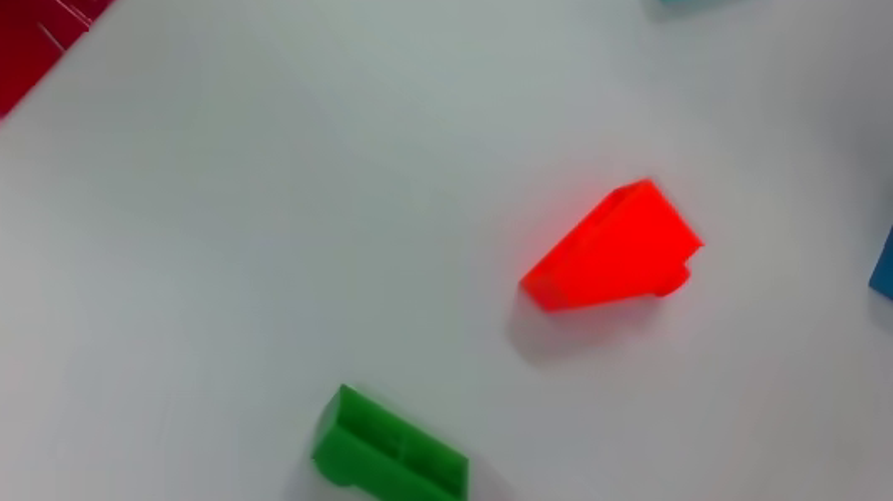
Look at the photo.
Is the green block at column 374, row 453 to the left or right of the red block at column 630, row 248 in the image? left
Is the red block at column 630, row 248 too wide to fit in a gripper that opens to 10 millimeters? Yep
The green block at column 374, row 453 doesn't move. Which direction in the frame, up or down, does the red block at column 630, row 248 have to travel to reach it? down
